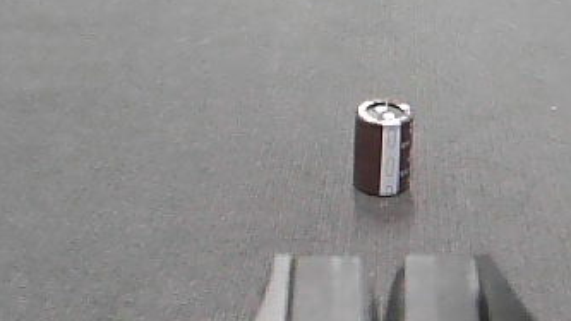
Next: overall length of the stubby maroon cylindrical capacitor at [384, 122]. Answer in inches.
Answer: Roughly 1.9 in at its longest.
